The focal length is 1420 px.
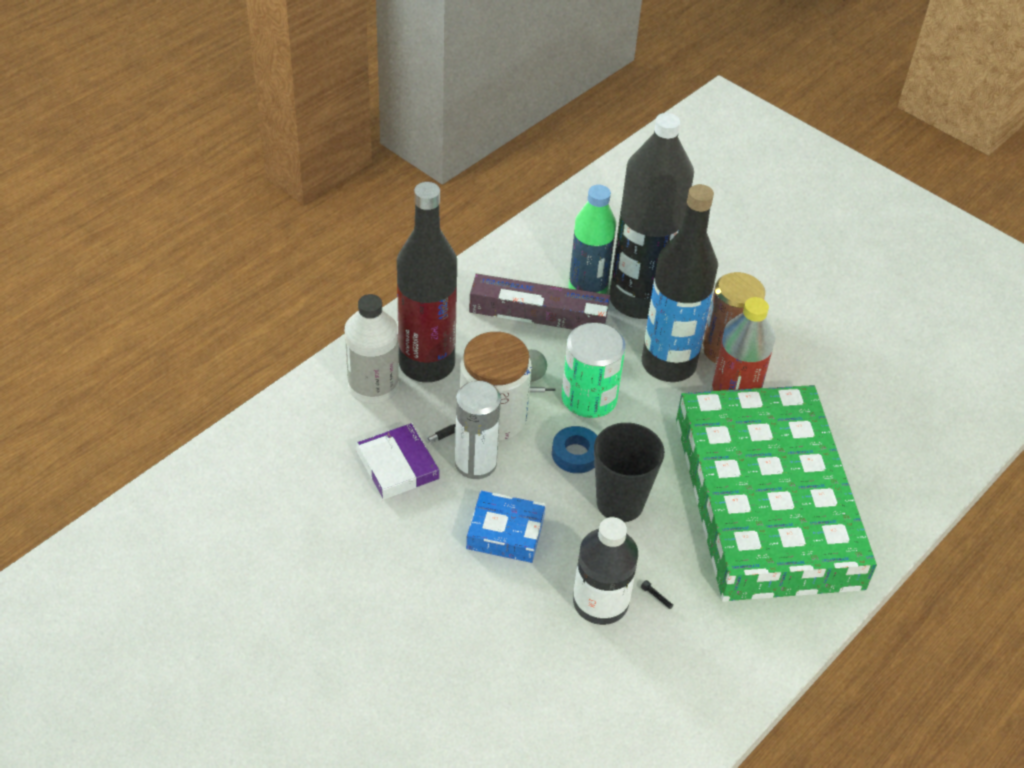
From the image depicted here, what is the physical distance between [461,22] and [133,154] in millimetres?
885

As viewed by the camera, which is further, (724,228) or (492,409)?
(724,228)

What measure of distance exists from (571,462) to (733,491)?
0.206m

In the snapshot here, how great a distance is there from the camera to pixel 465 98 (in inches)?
127.65

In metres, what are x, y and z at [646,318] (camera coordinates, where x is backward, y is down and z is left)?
(-1.982, -0.091, -0.187)

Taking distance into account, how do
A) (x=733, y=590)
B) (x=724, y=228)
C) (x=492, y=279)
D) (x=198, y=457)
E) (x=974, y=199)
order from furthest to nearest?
(x=974, y=199)
(x=724, y=228)
(x=492, y=279)
(x=198, y=457)
(x=733, y=590)

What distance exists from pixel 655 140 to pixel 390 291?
4.633ft

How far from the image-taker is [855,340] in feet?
6.476

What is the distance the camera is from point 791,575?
1654 millimetres

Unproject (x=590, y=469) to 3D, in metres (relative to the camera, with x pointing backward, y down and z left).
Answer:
(-1.799, 0.108, -0.099)

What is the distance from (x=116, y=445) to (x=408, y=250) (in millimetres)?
1283

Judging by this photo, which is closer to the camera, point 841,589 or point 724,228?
point 841,589

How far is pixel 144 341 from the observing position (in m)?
2.995

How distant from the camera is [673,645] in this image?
5.371 ft

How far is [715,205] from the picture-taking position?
7.048ft

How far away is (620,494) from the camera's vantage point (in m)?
1.695

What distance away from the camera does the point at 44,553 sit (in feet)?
5.516
